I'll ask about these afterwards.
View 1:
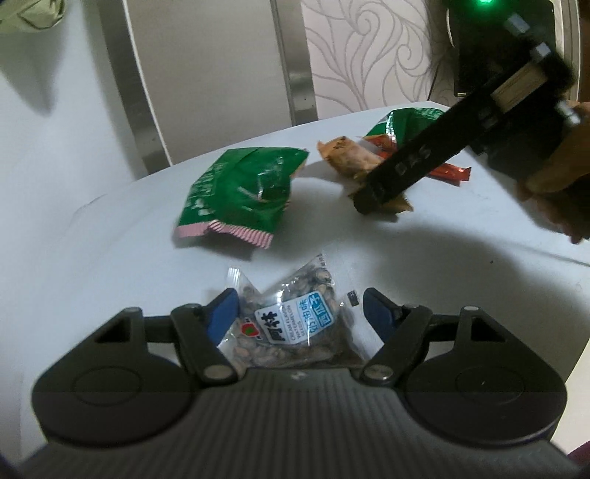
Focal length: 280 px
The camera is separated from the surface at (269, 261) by 222 mm.
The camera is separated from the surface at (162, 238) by 271 mm.
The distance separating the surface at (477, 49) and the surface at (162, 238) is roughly 916 mm.
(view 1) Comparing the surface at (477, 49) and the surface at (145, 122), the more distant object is the surface at (477, 49).
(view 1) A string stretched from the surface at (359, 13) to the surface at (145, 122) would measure 549 mm.
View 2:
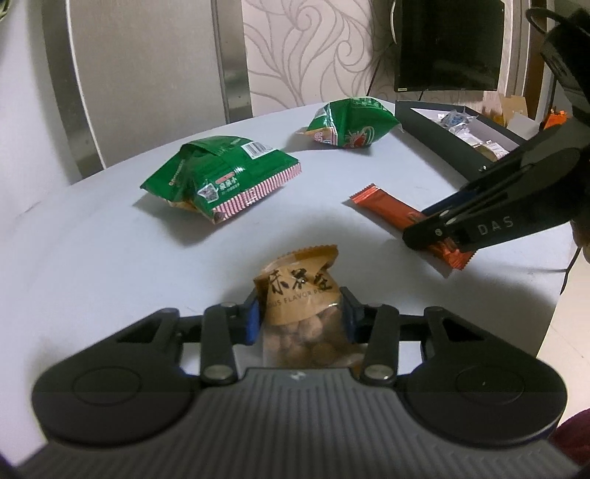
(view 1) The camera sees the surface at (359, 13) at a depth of 503 mm.
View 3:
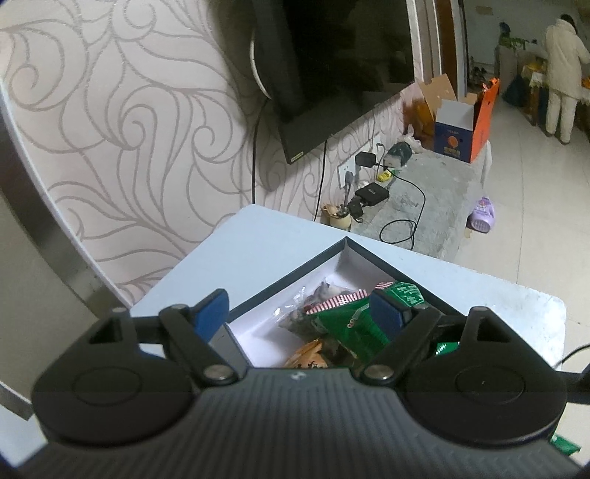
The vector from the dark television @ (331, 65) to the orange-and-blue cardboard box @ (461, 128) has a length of 795 mm.
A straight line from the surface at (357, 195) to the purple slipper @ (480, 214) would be 918 mm long.
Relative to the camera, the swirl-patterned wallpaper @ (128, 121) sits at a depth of 373 mm.
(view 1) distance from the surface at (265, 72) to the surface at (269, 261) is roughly 430 mm
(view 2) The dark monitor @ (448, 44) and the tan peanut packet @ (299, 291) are 1029 mm apart.
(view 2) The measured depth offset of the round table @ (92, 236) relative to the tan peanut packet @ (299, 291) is 111 mm.
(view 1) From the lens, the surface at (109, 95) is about 420 mm away.
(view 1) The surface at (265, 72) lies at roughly 483 mm from the camera.
